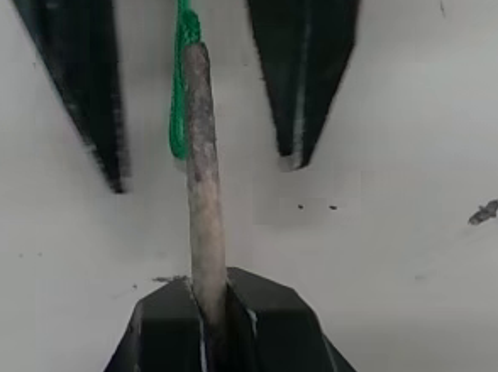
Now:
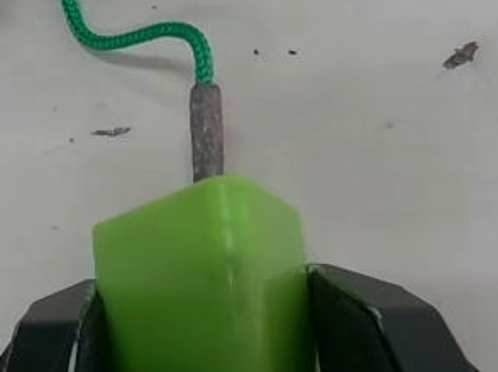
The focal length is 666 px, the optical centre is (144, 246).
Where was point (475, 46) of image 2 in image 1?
[497, 204]
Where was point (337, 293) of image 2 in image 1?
on the gripper
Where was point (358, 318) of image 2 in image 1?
on the gripper
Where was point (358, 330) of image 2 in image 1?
on the gripper
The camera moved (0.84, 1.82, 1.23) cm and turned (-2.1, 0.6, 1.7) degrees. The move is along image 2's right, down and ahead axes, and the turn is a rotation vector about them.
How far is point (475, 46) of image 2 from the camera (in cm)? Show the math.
Same point in image 1: (497, 204)
Lens distortion: small
Corrected for the turn = (497, 204) rotated by (2.1, -0.6, -1.7) degrees = (487, 169)
Parallax in y = 169 - 46 = 123 px
Pixels from centre = 169 - 246 = -77 px
Depth = (focal length × move down - pixels from centre × move ahead) / parallax = (666 × 1.82 - (-77) × 1.23) / 123 = (1212.12 - (-94.71)) / 123 = 1306.83 / 123 = 10.6 cm
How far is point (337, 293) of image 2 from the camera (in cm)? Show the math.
Same point in image 1: it moves with the camera, so can't triangulate
Depth ≈ 8.3 cm
